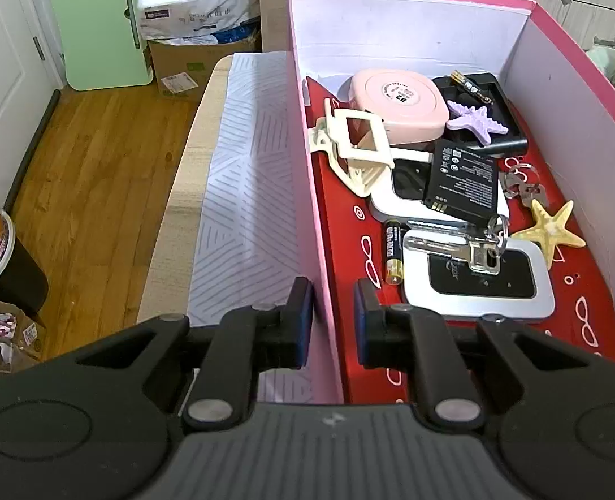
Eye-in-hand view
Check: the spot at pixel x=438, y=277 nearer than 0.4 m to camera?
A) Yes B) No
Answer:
A
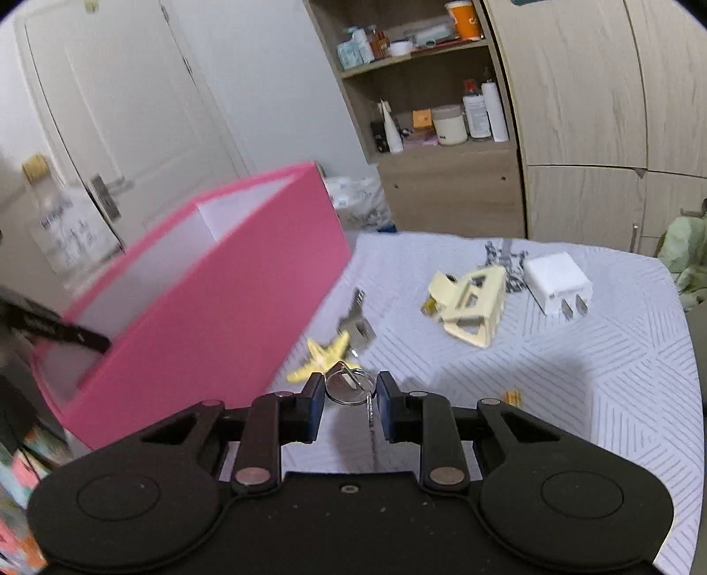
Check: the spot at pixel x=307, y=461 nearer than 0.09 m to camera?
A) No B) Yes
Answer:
A
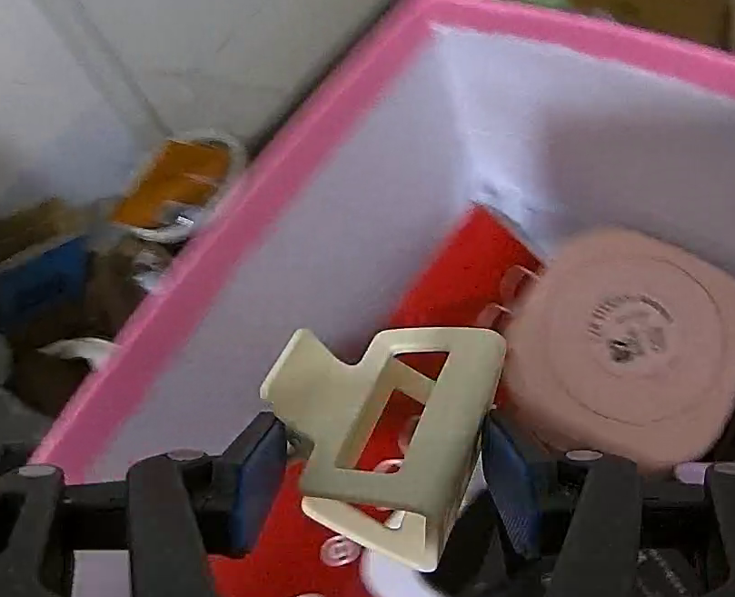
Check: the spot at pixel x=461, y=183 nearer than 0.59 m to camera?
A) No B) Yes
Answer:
B
